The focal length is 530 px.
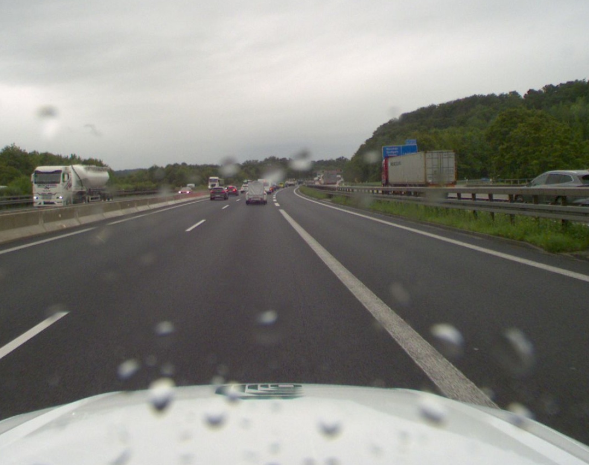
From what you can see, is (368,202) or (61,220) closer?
(61,220)

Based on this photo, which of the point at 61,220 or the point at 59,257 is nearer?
the point at 59,257

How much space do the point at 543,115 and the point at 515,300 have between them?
63.3 metres

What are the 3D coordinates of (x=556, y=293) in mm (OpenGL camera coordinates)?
(3490, -780, -7609)

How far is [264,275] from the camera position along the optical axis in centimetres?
903

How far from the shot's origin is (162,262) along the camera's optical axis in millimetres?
10735

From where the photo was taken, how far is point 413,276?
8.91m

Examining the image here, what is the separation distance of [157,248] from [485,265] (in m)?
7.30

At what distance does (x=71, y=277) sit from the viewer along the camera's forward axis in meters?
8.82

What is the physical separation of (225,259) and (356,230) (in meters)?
7.56

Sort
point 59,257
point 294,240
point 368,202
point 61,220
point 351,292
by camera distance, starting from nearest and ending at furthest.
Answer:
point 351,292, point 59,257, point 294,240, point 61,220, point 368,202

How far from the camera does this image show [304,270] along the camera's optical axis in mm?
9617

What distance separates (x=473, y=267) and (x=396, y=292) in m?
2.85

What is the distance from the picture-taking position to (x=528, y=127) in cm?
5619

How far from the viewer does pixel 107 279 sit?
8.78 m

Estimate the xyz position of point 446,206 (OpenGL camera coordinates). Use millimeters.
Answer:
(5582, 1038, -20405)

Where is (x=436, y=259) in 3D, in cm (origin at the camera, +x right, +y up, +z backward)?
(274, -48, -1090)

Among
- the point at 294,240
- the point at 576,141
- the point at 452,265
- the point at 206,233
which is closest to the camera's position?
the point at 452,265

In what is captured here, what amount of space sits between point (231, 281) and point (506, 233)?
29.1ft

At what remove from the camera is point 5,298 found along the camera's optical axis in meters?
7.21

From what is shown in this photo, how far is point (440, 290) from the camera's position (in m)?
7.77

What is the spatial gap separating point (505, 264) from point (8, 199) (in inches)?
1914

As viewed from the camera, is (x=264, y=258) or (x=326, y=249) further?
(x=326, y=249)
